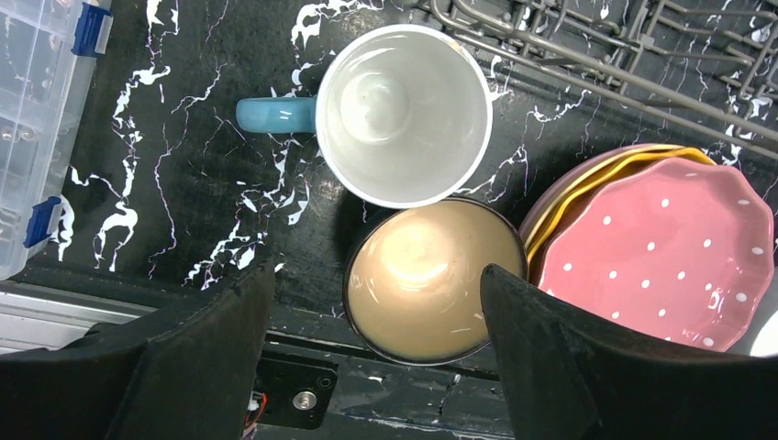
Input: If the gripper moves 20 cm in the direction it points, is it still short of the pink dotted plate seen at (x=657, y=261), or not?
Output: No
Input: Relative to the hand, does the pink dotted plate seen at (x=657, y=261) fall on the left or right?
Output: right
